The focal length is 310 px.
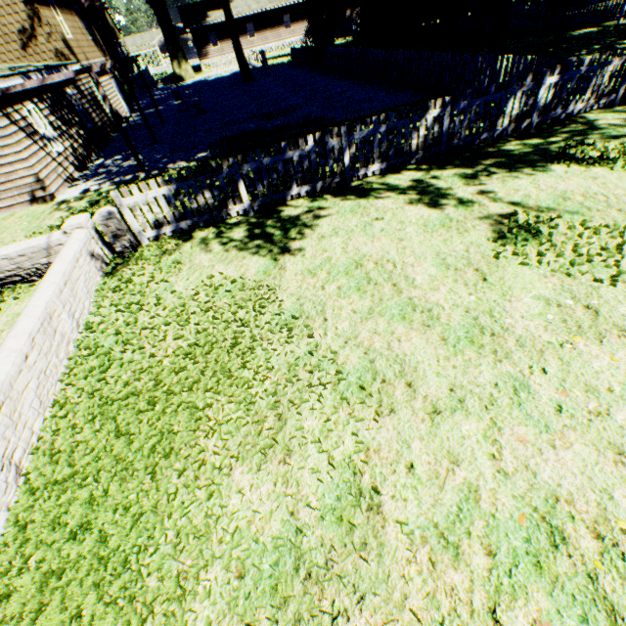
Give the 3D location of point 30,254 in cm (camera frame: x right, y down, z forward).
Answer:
(-595, -123, 660)

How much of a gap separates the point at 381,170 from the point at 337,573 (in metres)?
7.83

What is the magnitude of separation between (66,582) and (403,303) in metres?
4.61

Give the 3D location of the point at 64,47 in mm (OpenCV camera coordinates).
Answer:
(-12775, -13628, 16062)

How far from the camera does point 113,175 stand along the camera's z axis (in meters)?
12.3

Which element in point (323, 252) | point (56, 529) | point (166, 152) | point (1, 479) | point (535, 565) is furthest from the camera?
point (166, 152)

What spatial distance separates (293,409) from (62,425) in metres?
2.97

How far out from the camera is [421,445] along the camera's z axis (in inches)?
121

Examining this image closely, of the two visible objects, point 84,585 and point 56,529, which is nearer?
point 84,585

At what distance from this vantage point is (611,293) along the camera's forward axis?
3971mm

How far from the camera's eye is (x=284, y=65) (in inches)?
1195

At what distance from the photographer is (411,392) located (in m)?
3.49

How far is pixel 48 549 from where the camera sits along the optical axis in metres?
2.97

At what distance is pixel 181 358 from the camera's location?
4469 mm

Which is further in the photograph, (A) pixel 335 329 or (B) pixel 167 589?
(A) pixel 335 329

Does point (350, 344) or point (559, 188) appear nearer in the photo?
point (350, 344)

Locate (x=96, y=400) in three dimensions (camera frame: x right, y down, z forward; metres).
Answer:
(-2.81, 1.14, 4.06)

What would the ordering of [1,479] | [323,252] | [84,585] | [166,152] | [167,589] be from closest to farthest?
[167,589]
[84,585]
[1,479]
[323,252]
[166,152]

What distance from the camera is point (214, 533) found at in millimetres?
2840

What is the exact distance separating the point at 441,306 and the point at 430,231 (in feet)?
6.49

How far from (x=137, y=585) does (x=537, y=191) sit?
26.8 feet

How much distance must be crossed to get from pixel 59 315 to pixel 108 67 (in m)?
10.8

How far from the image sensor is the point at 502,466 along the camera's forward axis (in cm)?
282
